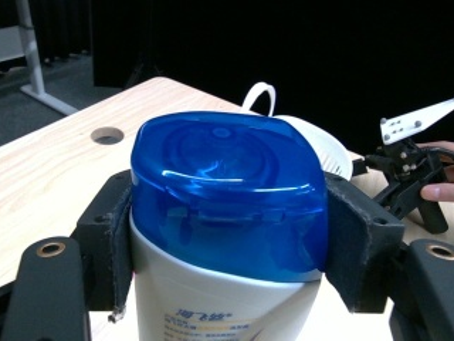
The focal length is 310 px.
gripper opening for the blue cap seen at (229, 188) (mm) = 48
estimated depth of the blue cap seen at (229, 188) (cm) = 6.9
